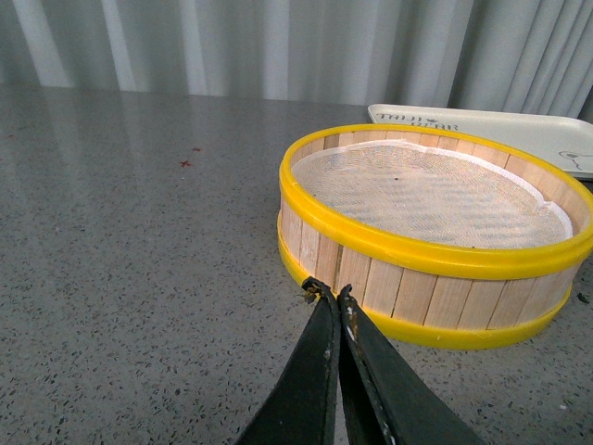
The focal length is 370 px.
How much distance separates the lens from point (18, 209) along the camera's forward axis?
0.324 metres

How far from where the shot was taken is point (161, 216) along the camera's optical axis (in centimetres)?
32.1

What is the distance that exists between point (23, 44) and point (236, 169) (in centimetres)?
59.3

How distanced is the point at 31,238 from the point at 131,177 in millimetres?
123

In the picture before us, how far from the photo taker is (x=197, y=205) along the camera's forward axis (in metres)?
0.341

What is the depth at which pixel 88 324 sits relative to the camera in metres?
0.212

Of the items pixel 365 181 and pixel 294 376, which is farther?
pixel 365 181

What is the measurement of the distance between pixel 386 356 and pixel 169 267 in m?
0.217

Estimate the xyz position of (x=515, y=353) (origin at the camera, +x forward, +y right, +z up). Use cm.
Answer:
(20.9, 12.5, -7.2)

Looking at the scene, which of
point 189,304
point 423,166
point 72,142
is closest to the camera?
point 189,304

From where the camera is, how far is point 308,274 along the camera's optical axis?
0.237 meters

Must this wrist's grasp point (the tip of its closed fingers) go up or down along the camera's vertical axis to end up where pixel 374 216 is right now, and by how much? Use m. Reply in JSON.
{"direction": "up", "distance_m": 0.030}

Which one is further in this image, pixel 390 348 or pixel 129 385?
pixel 129 385

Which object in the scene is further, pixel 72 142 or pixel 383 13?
pixel 383 13

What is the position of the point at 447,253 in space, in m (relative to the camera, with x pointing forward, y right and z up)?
(0.180, 0.074, -0.012)

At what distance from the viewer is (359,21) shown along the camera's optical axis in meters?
0.630

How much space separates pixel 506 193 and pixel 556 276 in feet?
0.452

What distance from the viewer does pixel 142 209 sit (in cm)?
33.1

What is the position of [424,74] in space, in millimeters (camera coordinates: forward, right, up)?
(669, 234, 279)

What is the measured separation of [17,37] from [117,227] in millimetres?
640

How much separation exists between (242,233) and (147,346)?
12.4 cm

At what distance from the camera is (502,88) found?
2.180 ft

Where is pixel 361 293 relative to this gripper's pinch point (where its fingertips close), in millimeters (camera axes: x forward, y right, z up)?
(108, 28, -16)

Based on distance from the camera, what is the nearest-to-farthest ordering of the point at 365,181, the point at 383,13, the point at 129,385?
1. the point at 129,385
2. the point at 365,181
3. the point at 383,13

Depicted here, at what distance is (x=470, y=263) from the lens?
0.589ft

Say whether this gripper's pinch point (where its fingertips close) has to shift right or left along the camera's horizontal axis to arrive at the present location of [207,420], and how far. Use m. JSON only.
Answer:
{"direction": "left", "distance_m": 0.050}

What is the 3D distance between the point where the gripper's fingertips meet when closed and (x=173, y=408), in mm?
115
